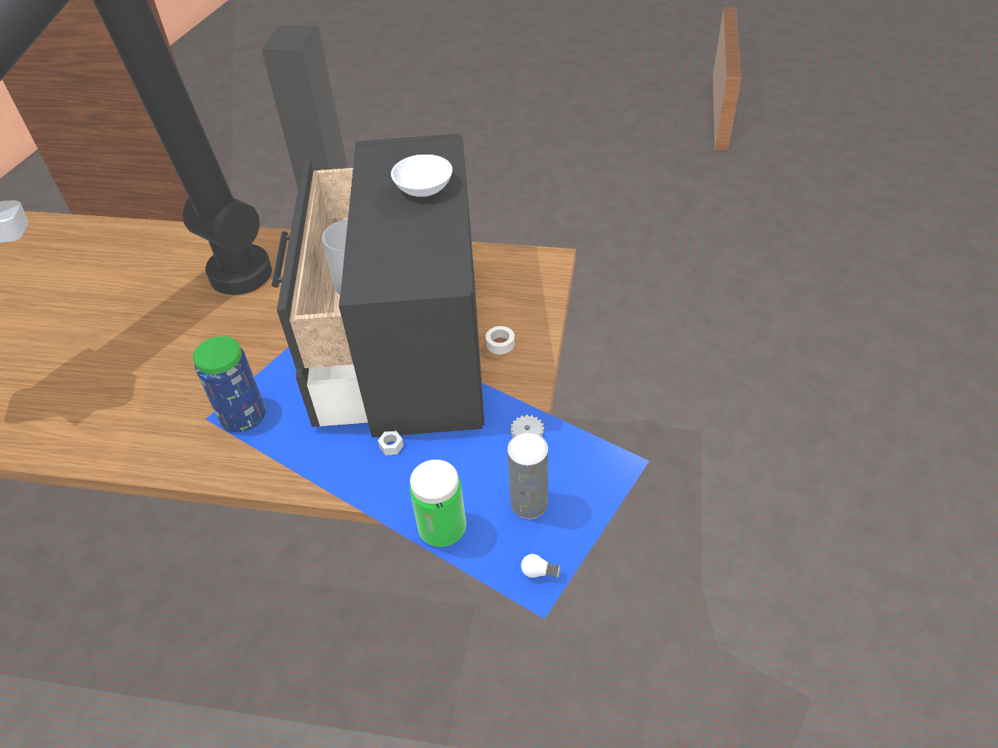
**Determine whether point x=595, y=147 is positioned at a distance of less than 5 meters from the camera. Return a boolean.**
True

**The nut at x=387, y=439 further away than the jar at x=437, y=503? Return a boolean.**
True

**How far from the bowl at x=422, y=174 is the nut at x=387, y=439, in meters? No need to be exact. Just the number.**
0.4

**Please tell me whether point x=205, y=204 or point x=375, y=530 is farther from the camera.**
point x=375, y=530

